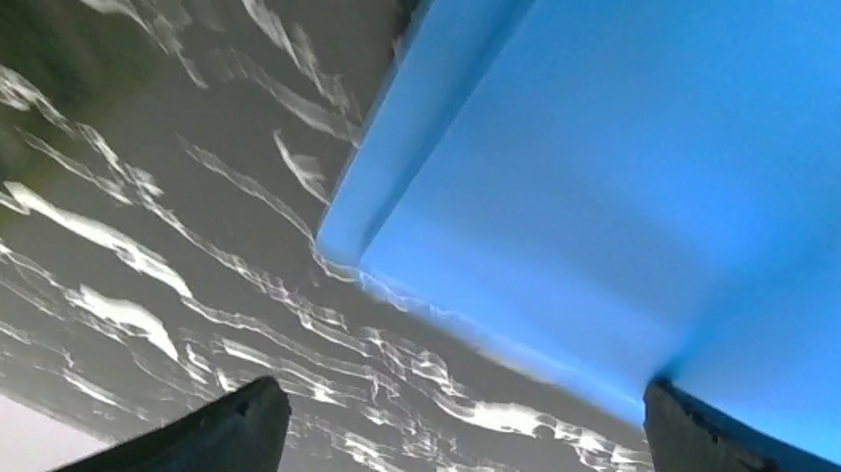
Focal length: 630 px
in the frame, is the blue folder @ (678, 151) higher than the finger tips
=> yes
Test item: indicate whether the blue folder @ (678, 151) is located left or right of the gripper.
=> right
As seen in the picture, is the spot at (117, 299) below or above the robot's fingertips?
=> above
